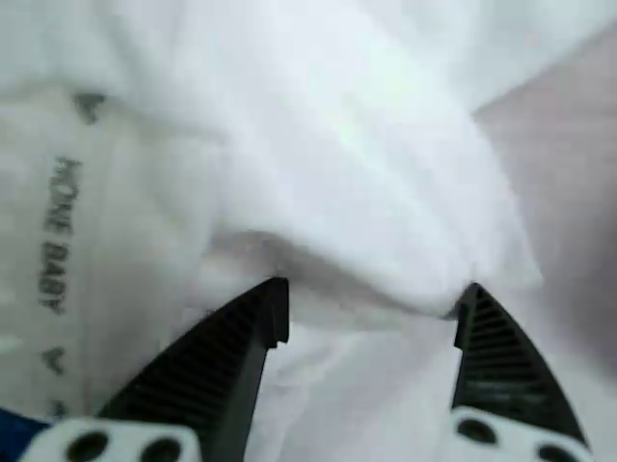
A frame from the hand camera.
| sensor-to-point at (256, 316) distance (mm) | 125 |
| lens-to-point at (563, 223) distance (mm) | 115 |
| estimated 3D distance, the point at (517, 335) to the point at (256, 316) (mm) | 71 |
